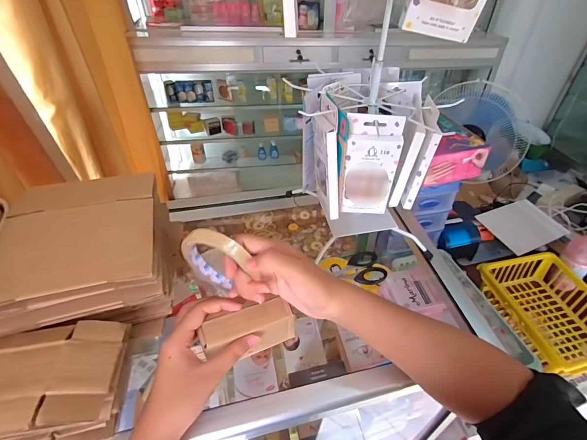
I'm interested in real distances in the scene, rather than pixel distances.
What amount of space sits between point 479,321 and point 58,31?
1.211m

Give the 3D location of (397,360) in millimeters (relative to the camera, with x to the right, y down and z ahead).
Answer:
(113, 152, 350)

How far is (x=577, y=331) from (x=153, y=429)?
0.800 m

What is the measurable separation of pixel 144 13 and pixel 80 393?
1.948 meters

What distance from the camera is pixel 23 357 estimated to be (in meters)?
0.340

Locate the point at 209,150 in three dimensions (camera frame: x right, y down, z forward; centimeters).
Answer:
(-47.5, -40.2, 197.5)

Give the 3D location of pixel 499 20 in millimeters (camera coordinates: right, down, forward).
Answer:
(1193, -1153, 1824)

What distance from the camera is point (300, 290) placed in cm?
32.6

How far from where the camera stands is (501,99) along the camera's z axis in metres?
1.135

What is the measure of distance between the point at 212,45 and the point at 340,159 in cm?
153.3

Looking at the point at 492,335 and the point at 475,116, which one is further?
the point at 475,116

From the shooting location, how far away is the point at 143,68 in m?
1.686

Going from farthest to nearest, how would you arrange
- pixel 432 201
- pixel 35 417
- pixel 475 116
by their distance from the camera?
pixel 475 116 → pixel 432 201 → pixel 35 417

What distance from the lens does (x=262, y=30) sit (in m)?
1.598

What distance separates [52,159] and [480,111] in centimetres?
141.2

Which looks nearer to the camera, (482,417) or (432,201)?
(482,417)

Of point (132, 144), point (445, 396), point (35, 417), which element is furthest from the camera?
point (132, 144)

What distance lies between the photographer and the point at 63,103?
0.990m

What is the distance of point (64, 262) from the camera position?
38.5 centimetres

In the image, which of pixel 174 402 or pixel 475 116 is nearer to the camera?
pixel 174 402

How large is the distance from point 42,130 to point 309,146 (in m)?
0.704

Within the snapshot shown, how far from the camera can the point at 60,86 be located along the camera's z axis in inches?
38.18

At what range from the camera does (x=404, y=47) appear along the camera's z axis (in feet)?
5.459
